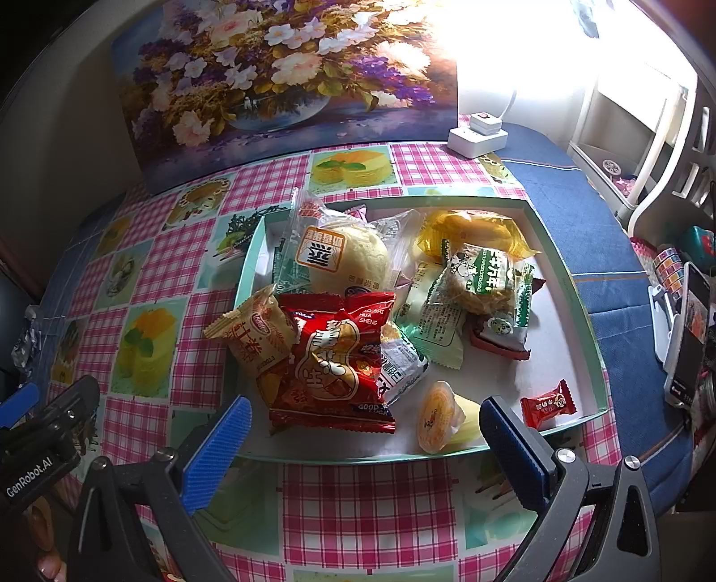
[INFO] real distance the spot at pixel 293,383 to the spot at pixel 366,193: 244 millimeters
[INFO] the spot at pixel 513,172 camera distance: 316 millimeters
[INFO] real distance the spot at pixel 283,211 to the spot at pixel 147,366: 222 millimeters
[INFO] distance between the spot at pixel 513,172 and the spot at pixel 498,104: 231 millimeters
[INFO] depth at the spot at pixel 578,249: 245 millimeters
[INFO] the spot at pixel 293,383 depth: 148 millimeters
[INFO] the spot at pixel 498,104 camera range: 381 millimeters
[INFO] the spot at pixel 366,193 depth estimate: 303 millimeters
